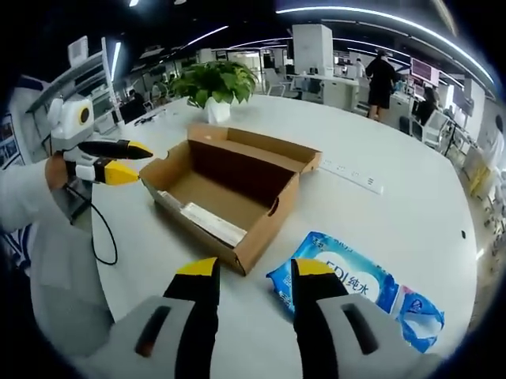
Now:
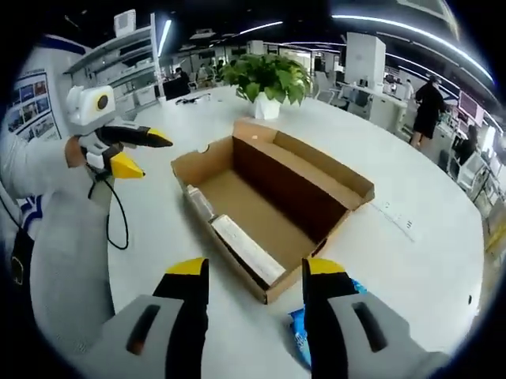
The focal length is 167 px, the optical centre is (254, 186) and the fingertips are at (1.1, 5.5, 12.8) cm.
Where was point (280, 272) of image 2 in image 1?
[243, 235]
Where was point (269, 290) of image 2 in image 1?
[235, 249]
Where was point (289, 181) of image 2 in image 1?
[244, 166]
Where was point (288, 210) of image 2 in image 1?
[248, 190]
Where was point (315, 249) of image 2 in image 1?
[271, 209]
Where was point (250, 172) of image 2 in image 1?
[209, 168]
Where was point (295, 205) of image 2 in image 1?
[252, 184]
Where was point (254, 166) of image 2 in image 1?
[212, 162]
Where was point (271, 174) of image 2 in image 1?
[226, 164]
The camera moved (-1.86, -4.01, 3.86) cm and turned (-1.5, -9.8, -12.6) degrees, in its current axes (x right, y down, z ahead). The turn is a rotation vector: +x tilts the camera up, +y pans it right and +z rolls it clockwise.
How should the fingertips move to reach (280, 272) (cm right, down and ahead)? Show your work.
Match in image 1: (243, 235)
Lens distortion: too large to triangulate
Estimated depth ≈ 16.8 cm
Right of the camera ≈ 2.9 cm
Down from the camera ≈ 9.5 cm
Offset = (right, down, depth) − fingertips = (2.9, 9.5, 16.8) − (1.1, 5.5, 12.8) = (1.8, 4.0, 4.0) cm
Between the fingers? no
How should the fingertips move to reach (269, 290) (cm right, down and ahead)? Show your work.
Match in image 1: (235, 249)
Lens distortion: too large to triangulate
Estimated depth ≈ 13.3 cm
Right of the camera ≈ 1.4 cm
Down from the camera ≈ 9.7 cm
Offset = (right, down, depth) − fingertips = (1.4, 9.7, 13.3) − (1.1, 5.5, 12.8) = (0.3, 4.2, 0.5) cm
Between the fingers? no
